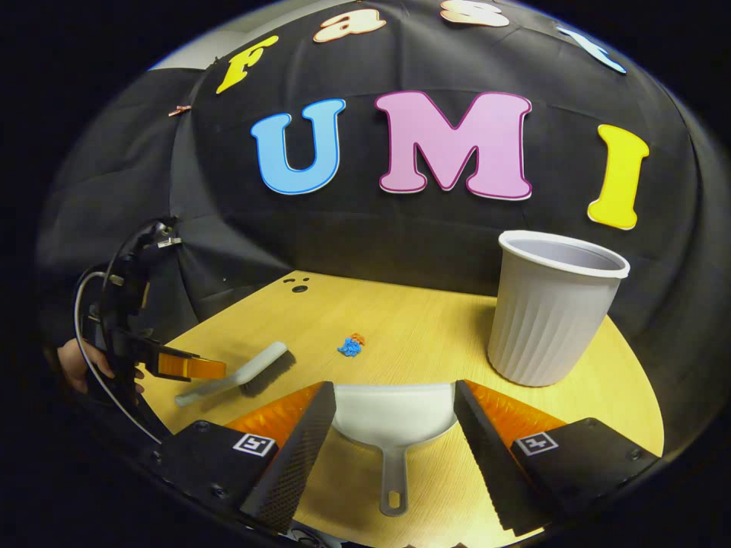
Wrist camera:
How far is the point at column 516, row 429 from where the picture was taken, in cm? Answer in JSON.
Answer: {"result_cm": 6.7}
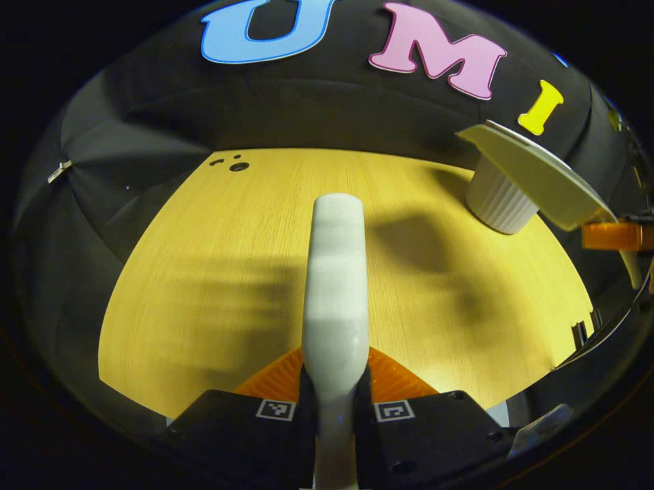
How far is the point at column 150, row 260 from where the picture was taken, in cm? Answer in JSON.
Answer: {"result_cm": 29.0}
